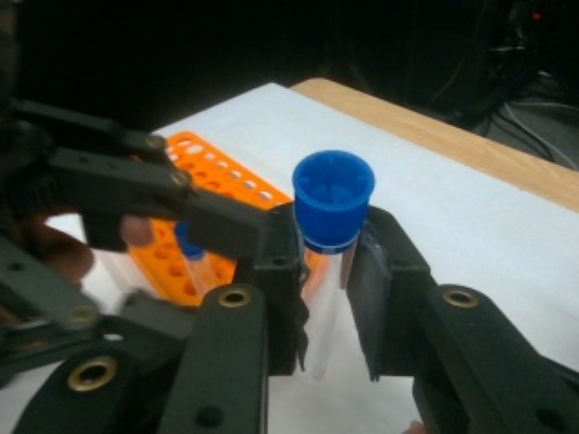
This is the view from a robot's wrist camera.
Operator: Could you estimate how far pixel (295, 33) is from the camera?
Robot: It's 152.8 centimetres away.
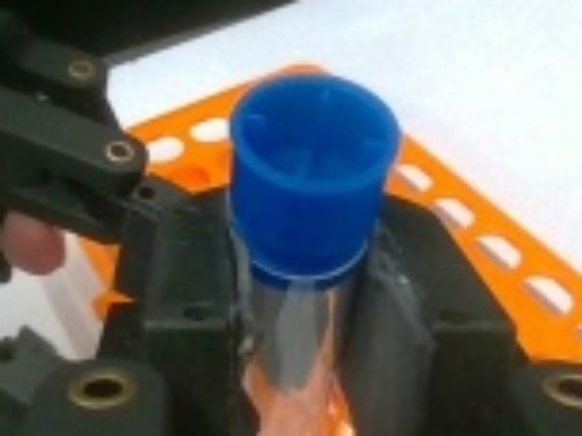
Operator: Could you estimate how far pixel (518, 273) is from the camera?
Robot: It's 27.3 centimetres away.
